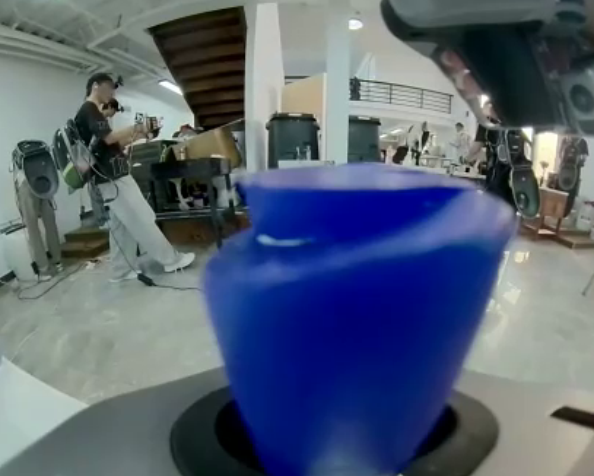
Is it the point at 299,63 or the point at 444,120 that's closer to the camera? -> point at 299,63
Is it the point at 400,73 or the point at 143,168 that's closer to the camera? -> point at 143,168
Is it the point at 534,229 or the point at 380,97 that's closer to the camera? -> point at 534,229
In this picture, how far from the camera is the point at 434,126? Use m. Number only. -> 6.98
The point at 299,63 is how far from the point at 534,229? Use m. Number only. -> 7.25
